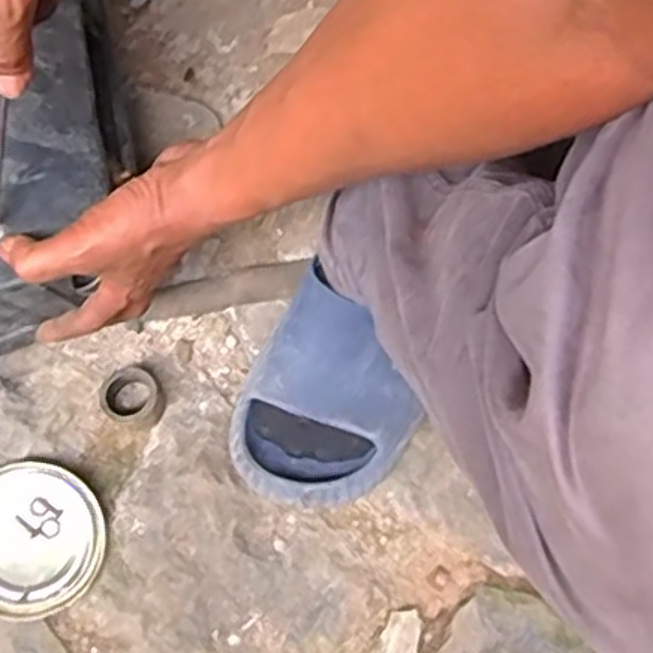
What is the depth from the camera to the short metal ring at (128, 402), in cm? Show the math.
Opposite edges: (99, 396), (165, 396)
True span across the line of sight ≈ 4.8 cm
Apparent span = 165 − 99 = 66 px
Focal length ≈ 860 px
Distance from the camera = focal length × true span ÷ apparent span = 860 × 4.8 ÷ 66 = 62.5 cm
